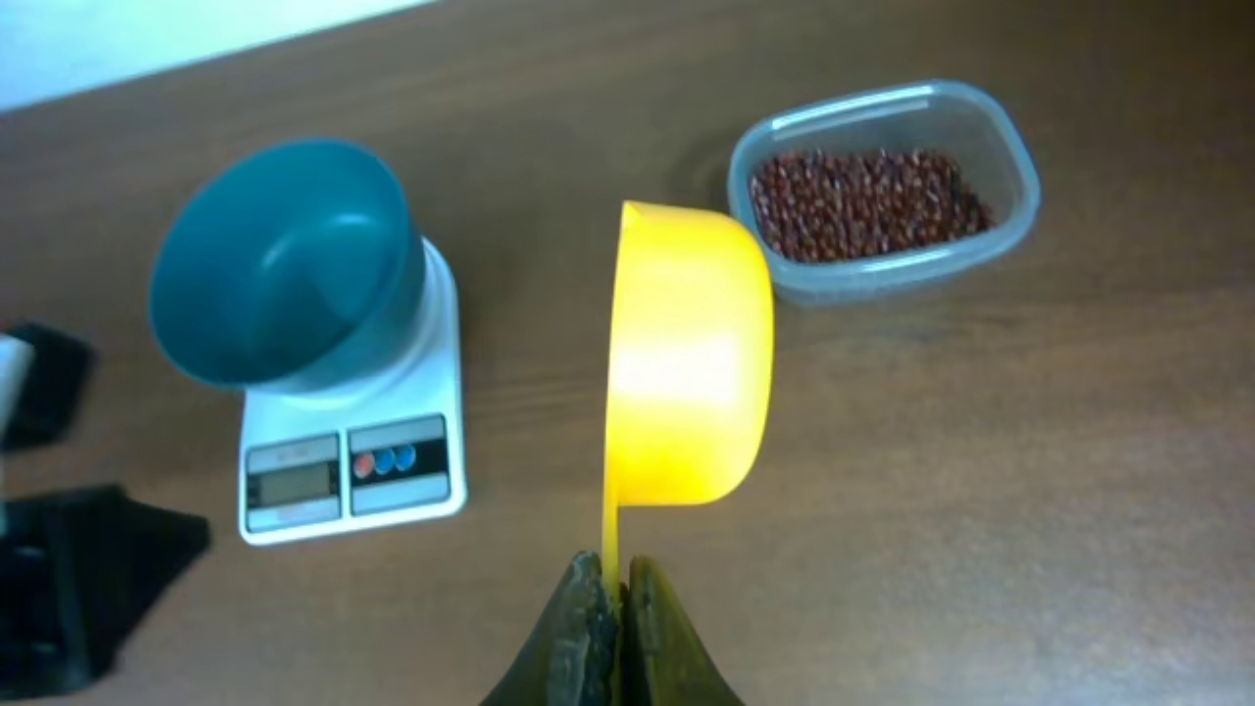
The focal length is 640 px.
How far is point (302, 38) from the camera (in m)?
0.616
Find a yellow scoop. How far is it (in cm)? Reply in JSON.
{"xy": [691, 324], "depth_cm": 10.2}
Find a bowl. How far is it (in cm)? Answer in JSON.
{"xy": [944, 116], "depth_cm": 38.2}
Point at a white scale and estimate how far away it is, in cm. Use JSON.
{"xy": [350, 448], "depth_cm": 41.2}
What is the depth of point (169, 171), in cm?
57.5
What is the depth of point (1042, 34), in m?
0.466
